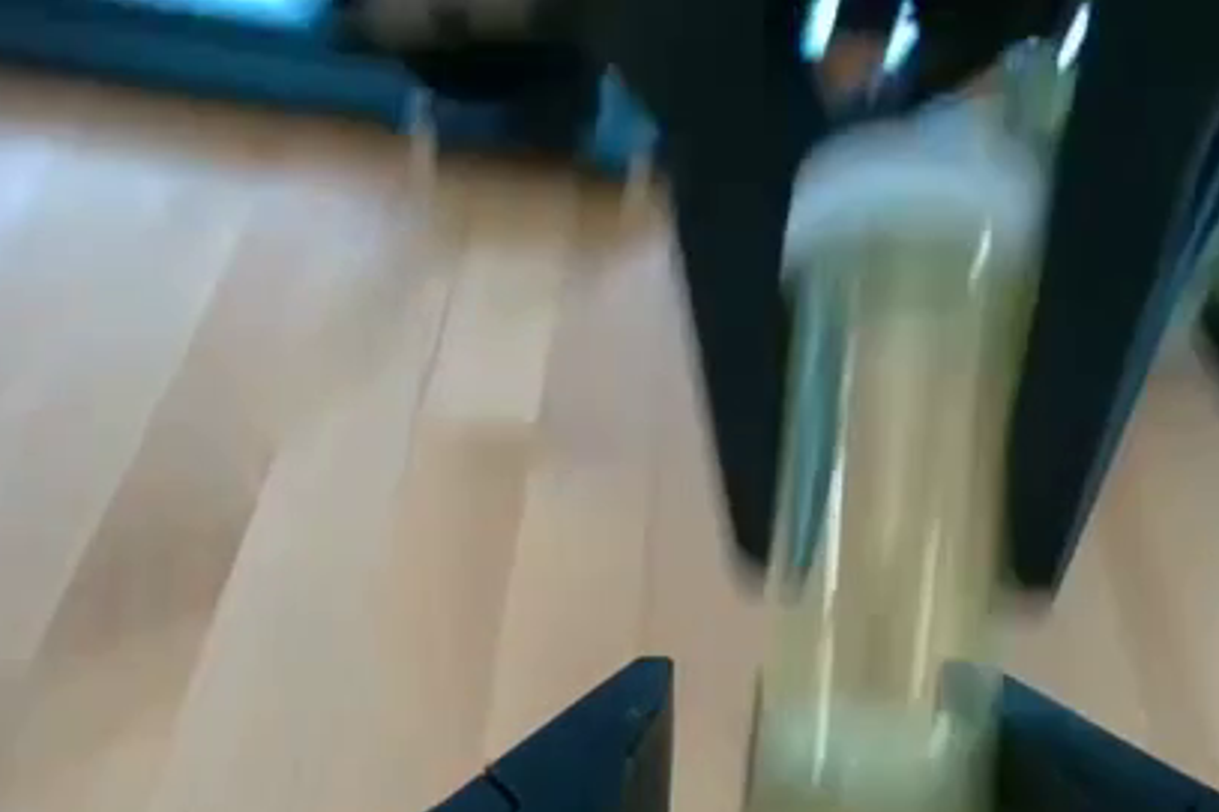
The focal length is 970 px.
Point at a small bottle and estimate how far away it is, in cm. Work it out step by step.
Pixel: (917, 187)
Edge pixels: (784, 464), (1002, 483)
Apparent size = sqrt((1002 - 784)^2 + (483 - 464)^2) = 219 px
Actual size ≈ 2.2 cm
Depth = focal length * actual size / apparent size = 970 * 2.2 / 219 = 9.7 cm
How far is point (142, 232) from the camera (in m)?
0.43
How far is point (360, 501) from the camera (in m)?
0.36
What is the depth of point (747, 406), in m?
0.11
